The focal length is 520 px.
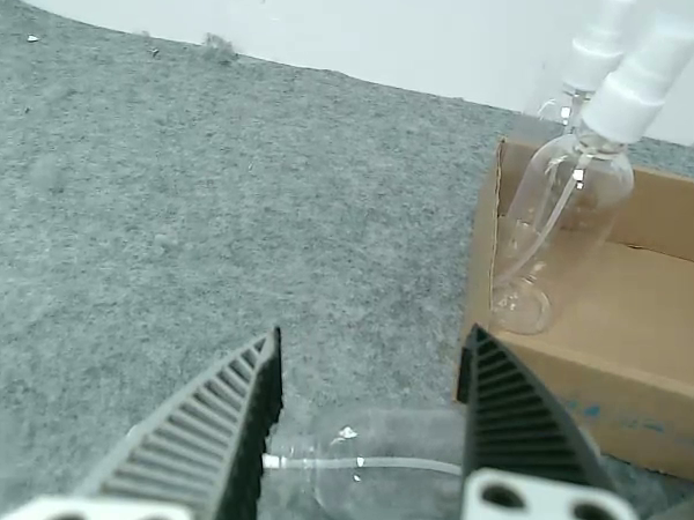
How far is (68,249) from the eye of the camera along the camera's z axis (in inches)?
10.81

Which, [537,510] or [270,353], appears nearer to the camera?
[537,510]

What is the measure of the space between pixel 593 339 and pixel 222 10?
38.6 centimetres

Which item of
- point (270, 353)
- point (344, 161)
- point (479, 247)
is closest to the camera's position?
point (270, 353)

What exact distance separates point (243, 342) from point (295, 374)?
0.030 meters

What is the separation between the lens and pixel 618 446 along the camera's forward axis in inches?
8.59

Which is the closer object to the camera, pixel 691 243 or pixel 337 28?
pixel 691 243

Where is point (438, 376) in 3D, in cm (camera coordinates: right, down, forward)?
(4.3, 5.4, 24.4)

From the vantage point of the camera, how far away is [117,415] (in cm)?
21.2

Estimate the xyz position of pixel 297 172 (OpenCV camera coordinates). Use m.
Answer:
(-0.033, -0.059, 0.350)

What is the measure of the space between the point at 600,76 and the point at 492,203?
0.254 feet

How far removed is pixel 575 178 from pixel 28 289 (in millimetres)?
255

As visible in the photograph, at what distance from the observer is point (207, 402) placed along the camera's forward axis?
3.83 inches

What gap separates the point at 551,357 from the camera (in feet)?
0.642

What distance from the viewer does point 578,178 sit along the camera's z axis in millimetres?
217

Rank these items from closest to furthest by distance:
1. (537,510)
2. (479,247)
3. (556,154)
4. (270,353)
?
(537,510) → (270,353) → (556,154) → (479,247)

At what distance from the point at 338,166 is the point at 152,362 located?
0.187m

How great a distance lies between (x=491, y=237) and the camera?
0.256 metres

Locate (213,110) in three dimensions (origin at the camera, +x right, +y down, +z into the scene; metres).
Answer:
(-0.101, -0.114, 0.395)

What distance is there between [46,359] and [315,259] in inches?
5.41

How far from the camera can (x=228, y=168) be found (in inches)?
13.54

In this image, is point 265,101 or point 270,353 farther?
point 265,101

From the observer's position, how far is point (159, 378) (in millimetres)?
225
